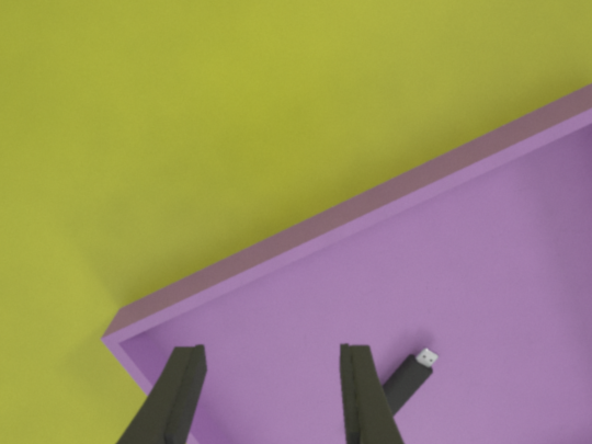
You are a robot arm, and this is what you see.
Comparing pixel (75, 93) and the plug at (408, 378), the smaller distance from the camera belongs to pixel (75, 93).
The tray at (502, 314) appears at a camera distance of 196 millimetres.
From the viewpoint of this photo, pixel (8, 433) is 221 millimetres away.
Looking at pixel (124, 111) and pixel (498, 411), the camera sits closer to pixel (124, 111).
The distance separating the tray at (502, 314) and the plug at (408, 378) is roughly 48 millimetres.
